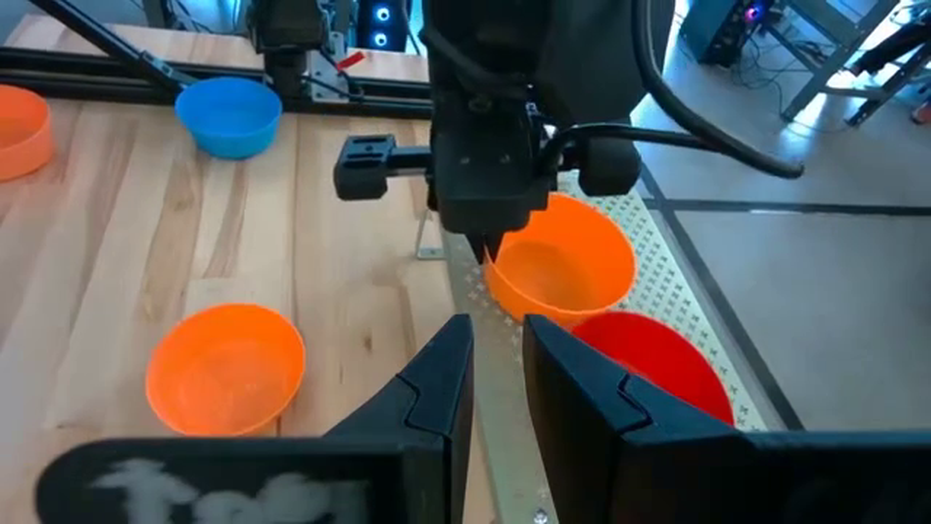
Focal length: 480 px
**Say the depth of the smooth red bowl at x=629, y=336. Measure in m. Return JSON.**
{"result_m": 0.339}

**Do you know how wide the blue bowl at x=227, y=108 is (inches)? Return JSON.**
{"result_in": 4.7}

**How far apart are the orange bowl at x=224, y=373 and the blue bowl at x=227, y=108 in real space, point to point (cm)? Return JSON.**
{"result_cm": 37.7}

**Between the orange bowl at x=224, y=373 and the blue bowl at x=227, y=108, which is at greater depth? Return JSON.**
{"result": "blue bowl"}

